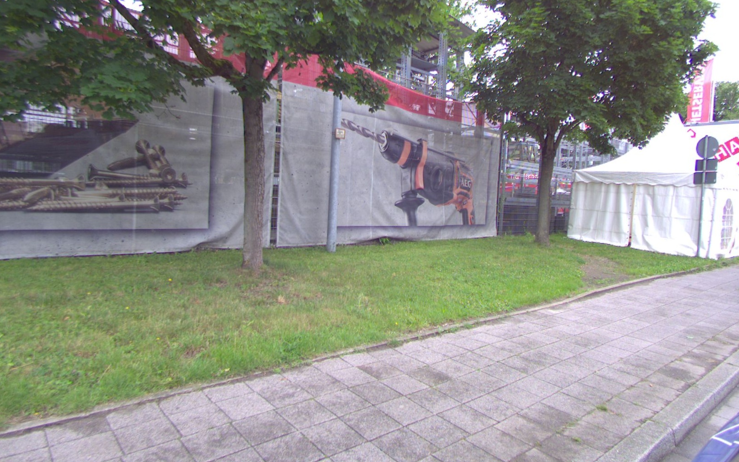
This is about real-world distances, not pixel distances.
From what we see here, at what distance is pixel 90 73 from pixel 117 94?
627mm

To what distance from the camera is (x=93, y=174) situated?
711 cm

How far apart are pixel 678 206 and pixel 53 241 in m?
15.2

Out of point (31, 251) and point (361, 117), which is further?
point (361, 117)

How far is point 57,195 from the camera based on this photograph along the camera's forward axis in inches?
270

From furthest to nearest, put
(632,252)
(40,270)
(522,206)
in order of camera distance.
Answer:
(522,206) > (632,252) > (40,270)

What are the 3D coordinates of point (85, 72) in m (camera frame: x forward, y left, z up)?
(4.18, 2.67, 1.43)

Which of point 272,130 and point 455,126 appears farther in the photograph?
point 455,126

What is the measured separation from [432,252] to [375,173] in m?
2.52

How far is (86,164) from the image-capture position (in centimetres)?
703

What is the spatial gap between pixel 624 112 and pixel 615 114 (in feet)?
0.74

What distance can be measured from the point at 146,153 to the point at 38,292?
3574 millimetres

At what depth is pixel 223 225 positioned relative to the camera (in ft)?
28.1

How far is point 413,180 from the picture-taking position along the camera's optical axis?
11883 mm

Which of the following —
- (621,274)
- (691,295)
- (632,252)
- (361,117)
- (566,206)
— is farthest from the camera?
(566,206)

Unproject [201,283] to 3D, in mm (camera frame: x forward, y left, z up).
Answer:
(5827, 2160, -647)

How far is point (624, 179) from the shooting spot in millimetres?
14311

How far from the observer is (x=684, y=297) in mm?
7465

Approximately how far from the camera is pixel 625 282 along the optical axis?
793cm

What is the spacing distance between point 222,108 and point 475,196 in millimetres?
8040

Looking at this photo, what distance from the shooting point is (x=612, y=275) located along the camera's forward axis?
889 cm

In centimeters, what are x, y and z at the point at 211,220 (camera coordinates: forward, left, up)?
(843, 295, 20)
